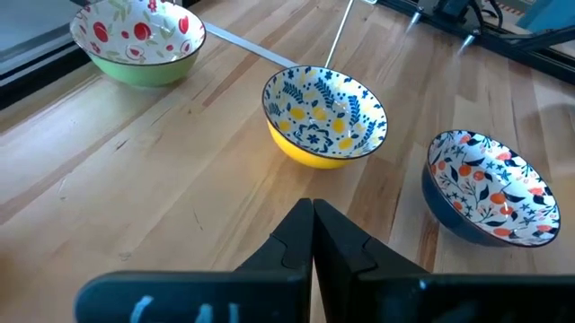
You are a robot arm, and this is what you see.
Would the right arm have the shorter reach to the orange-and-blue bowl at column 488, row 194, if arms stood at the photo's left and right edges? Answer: yes
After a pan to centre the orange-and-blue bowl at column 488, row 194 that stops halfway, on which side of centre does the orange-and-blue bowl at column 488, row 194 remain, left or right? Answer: right
